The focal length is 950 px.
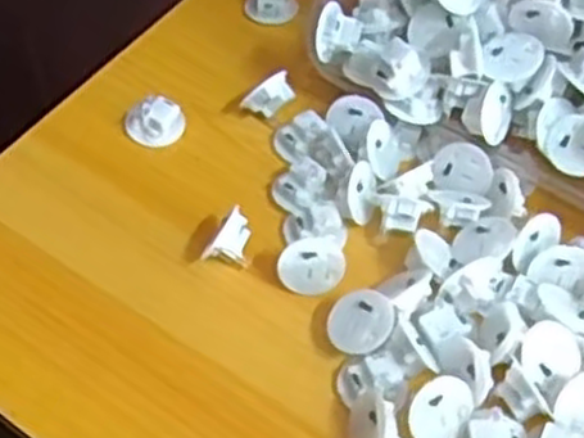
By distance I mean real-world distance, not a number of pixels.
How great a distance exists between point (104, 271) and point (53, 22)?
0.290 metres

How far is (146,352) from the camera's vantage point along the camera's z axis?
0.463 m

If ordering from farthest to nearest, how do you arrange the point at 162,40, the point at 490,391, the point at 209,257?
the point at 162,40 → the point at 209,257 → the point at 490,391

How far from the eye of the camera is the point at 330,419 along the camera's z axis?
17.52 inches

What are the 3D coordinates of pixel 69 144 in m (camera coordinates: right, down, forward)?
(-0.123, -0.041, 0.524)

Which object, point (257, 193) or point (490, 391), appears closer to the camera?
point (490, 391)

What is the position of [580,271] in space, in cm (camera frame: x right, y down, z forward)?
(14.1, 2.6, 47.1)

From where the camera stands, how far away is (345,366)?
45.2 cm

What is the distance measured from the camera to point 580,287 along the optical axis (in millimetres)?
471

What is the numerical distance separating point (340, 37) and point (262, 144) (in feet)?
0.244

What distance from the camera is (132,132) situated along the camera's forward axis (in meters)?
0.530

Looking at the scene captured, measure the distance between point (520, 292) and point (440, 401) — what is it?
73mm

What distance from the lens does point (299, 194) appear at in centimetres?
50.2

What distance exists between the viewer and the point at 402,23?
20.60 inches

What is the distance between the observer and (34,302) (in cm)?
46.7

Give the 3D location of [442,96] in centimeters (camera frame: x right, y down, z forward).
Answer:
(8.0, -6.5, 51.1)

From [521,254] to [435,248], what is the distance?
0.043 meters

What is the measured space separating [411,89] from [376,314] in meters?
0.126

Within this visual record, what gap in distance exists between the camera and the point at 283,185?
0.507 metres

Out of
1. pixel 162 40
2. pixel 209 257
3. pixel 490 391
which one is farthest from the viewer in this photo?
pixel 162 40

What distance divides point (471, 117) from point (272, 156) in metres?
0.112

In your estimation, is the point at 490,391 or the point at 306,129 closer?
the point at 490,391

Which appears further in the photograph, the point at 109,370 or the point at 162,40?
the point at 162,40
